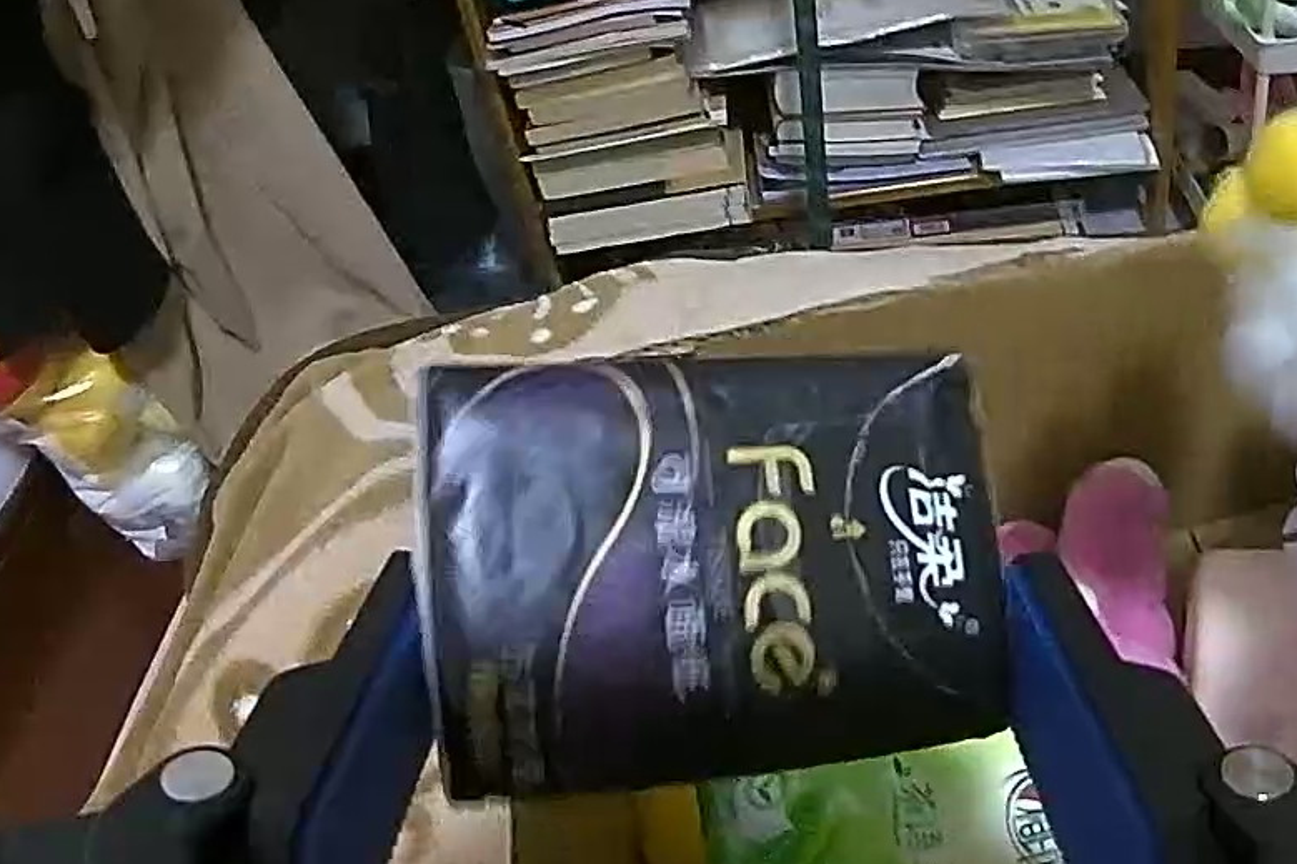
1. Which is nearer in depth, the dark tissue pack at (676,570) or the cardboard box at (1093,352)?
The dark tissue pack.
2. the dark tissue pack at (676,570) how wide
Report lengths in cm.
Roughly 4.4 cm.
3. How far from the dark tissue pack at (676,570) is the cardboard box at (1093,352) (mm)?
Roughly 176 mm.
